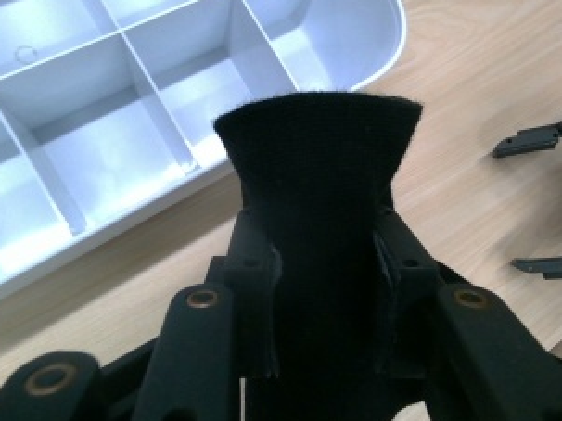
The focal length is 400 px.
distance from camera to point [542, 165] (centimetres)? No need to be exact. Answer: 31 cm
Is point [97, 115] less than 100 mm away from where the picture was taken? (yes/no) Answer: no
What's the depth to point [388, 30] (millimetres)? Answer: 204 mm
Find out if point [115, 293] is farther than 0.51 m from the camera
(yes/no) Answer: no
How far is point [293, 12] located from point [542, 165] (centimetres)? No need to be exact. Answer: 22 cm
